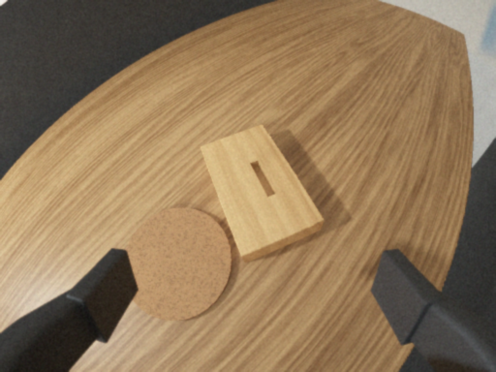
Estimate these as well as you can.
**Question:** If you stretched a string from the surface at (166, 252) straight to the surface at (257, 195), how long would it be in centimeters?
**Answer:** 9

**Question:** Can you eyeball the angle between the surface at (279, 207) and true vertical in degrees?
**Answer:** 90

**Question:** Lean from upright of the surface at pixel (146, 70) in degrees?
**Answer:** 90

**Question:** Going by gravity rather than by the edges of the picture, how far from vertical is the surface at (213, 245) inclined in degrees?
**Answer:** 90

